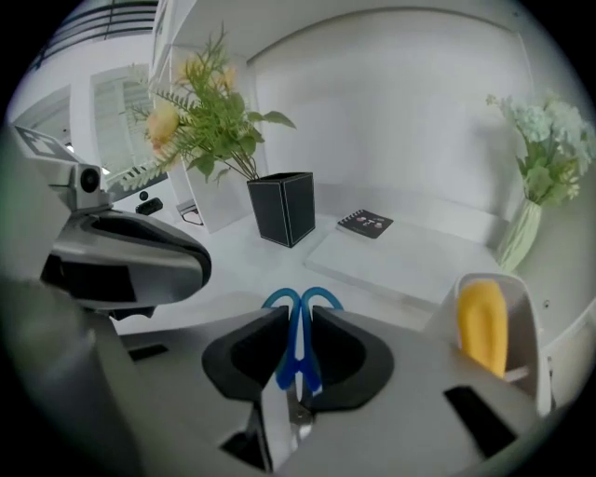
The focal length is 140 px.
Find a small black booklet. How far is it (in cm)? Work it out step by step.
Location: (364, 224)
Endpoints: (346, 216), (385, 230)
Apparent span = √((385 - 346)² + (230 - 216)²) = 41 px
Actual span ≈ 8.1 cm
Depth = focal length × actual span / apparent span = 140 × 8.1 / 41 = 27.7 cm
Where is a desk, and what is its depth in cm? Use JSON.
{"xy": [233, 257], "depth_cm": 24.9}
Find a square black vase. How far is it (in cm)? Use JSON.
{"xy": [282, 208], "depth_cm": 21.6}
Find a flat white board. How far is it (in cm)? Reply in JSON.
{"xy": [410, 261], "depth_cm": 17.1}
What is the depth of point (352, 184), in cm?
31.0
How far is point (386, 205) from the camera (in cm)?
28.0
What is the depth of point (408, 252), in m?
0.185
